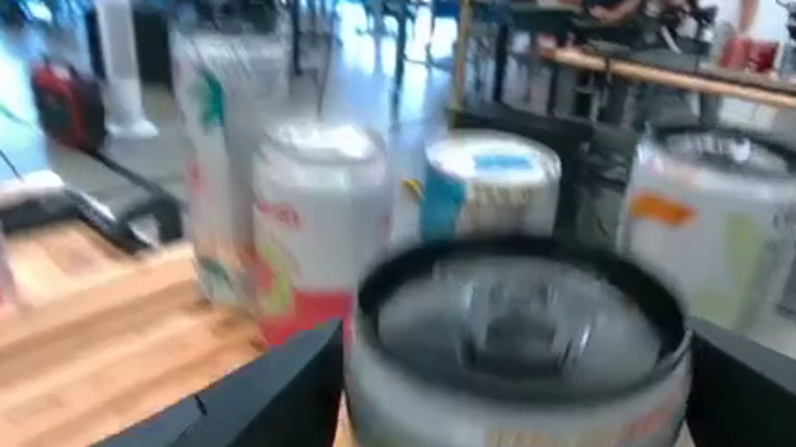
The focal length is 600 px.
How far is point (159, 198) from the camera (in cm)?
77.4
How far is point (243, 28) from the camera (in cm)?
31.6
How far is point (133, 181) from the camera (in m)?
2.974
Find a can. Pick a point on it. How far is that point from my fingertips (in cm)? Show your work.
Where the fingertips would meet: pixel (515, 338), depth: about 10.9 cm
Can: pixel (519, 401), depth: about 7.3 cm
Forward = object depth - fingertip depth = 7.3 - 10.9 = -3.6 cm
Right of the fingertips: about -0.3 cm
Down from the fingertips: about 0.1 cm
Straight-line distance = sqrt(forward^2 + right^2 + down^2) = sqrt((-3.6)^2 + (-0.3)^2 + 0.1^2) = 3.6 cm
